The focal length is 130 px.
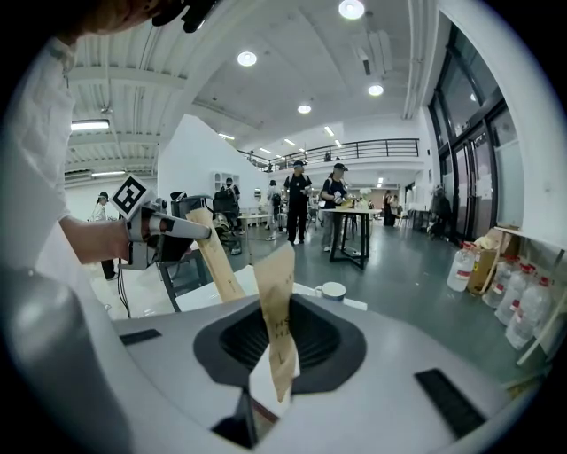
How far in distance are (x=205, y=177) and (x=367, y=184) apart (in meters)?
7.596

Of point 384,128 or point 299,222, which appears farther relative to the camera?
point 384,128

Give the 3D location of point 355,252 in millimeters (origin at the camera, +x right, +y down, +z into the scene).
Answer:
(1165, 376, 2071)

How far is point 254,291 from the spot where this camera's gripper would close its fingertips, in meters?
0.485

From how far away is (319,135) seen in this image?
650.6cm

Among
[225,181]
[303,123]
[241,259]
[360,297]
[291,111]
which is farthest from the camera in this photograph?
[303,123]

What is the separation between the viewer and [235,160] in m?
4.173

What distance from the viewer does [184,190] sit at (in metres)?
2.779

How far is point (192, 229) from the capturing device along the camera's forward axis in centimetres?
20.9

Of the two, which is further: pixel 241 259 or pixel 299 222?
pixel 299 222

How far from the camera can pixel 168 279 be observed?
887mm

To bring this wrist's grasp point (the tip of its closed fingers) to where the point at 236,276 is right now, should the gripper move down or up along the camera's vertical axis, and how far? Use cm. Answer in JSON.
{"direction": "down", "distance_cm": 18.4}

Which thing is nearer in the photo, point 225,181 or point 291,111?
point 225,181

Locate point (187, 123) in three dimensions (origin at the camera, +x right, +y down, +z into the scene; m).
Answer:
(-2.684, -2.887, 2.557)

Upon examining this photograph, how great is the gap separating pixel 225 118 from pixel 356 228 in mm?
8078

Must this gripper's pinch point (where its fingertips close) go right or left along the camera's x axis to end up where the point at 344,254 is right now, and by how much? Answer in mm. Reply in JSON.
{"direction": "right", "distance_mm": 945}

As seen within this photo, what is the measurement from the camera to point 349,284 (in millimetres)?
1287

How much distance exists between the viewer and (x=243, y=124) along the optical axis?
6.169m

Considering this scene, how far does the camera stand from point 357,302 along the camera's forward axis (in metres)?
0.414

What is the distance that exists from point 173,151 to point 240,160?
237.7 cm

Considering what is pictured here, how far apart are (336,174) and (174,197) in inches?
132.90

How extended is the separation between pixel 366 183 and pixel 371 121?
3271mm

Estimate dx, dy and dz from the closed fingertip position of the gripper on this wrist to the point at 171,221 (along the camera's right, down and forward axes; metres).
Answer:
(-0.186, -0.067, 0.078)

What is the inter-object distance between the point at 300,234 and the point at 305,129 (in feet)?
20.730

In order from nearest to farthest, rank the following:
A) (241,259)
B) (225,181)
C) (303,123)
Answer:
(241,259)
(225,181)
(303,123)

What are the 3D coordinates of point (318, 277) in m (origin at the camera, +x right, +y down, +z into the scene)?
(0.370, 0.550, 1.452)

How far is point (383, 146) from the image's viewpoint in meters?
4.227
